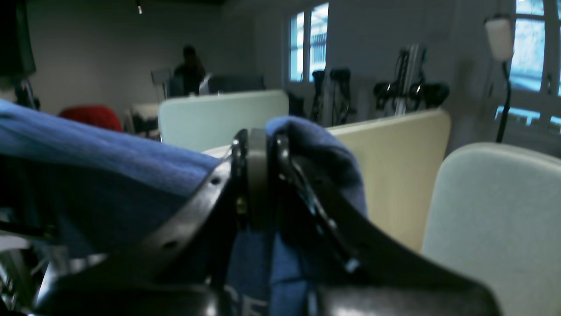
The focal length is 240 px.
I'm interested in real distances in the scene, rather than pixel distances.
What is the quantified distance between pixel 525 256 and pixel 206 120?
27.13 inches

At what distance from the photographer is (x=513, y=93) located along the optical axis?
2140mm

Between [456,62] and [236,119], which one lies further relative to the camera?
[456,62]

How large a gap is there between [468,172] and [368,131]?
189 millimetres

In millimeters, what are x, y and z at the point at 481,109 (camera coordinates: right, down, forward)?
(1994, -476, 2343)

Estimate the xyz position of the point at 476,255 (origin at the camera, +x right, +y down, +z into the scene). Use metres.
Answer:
(0.313, 0.153, 0.376)

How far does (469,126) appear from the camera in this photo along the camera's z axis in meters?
2.430

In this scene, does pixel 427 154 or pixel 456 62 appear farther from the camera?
pixel 456 62

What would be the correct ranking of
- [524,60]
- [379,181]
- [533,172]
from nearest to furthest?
[533,172]
[379,181]
[524,60]

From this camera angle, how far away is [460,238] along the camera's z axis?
1.284 ft

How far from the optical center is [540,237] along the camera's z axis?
31.4 centimetres

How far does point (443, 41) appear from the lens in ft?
8.167

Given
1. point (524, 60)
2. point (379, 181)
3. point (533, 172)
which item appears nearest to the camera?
point (533, 172)

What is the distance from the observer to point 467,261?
0.386m

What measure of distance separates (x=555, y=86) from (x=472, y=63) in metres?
0.648

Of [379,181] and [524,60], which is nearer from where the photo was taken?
[379,181]

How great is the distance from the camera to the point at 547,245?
30.9 cm

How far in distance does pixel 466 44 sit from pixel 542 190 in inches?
109.88

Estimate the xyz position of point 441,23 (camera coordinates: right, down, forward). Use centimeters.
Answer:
(169.8, -139.8, 247.6)

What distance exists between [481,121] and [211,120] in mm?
2771

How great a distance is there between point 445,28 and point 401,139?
270.6 cm

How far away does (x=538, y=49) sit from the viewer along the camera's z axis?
1.969m

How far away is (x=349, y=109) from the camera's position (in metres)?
3.413
